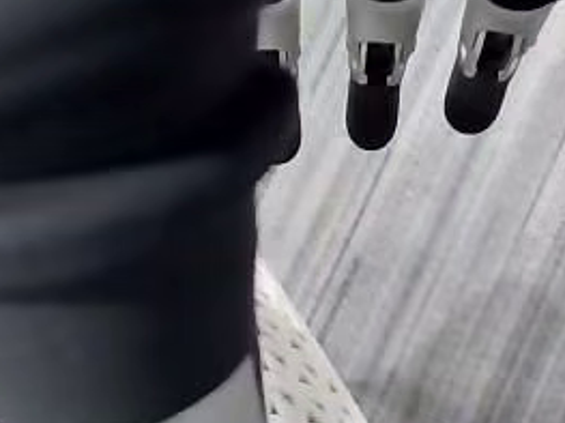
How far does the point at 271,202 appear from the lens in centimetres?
80.1

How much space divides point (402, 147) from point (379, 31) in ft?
1.836

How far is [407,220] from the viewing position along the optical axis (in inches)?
26.64

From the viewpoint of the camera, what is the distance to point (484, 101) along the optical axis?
19.6cm

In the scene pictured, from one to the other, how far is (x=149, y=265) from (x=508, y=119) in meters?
0.641

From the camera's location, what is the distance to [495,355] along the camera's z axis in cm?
57.4

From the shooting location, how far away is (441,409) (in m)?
0.590

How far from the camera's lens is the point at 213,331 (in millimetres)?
66

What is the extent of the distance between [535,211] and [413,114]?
188 mm

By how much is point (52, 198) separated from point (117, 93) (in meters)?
0.010

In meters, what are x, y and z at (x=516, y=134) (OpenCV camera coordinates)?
(0.236, -0.077, 0.630)

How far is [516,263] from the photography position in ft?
1.930

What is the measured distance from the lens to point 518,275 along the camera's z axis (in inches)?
23.00

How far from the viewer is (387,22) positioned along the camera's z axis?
0.157m

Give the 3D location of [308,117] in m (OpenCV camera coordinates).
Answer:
(0.034, -0.115, 0.811)

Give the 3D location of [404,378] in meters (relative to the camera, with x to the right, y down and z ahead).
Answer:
(0.121, 0.166, 0.621)

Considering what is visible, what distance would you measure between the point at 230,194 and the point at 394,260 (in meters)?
0.625

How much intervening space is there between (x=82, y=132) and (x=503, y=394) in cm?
57.8
